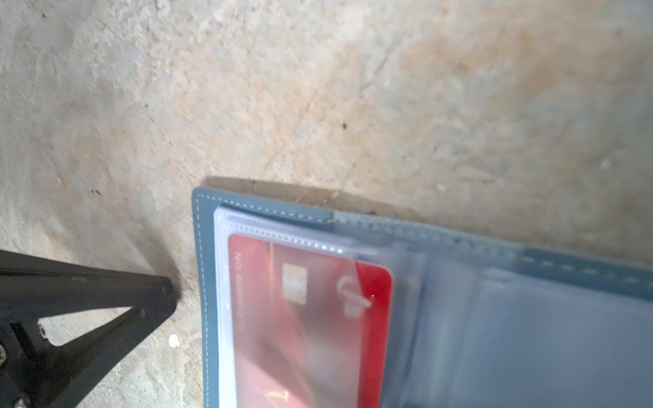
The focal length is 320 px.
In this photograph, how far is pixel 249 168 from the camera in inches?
4.24

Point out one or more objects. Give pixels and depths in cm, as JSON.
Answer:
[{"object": "red card", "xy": [308, 350], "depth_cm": 9.3}]

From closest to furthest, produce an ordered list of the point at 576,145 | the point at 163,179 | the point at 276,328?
the point at 576,145
the point at 276,328
the point at 163,179

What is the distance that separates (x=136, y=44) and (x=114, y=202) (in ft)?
0.23

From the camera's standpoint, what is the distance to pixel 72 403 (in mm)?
100

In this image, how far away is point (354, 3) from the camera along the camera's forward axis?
0.09m

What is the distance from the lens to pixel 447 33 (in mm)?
80

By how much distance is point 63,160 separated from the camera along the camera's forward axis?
0.528 ft

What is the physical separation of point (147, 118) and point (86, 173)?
2.42 inches

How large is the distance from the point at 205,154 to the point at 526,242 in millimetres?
100

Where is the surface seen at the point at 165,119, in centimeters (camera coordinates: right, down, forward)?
(-6.4, -3.1, 12.2)

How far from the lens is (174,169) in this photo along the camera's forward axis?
12.4 cm

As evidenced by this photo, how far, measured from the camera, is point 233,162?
11.0 centimetres

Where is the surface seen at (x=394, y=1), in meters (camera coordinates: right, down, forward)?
(0.014, -0.043, 0.084)

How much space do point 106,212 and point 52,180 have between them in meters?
0.06

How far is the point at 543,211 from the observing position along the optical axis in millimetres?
77

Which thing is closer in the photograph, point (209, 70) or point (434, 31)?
point (434, 31)

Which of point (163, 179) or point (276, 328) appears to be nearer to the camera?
point (276, 328)
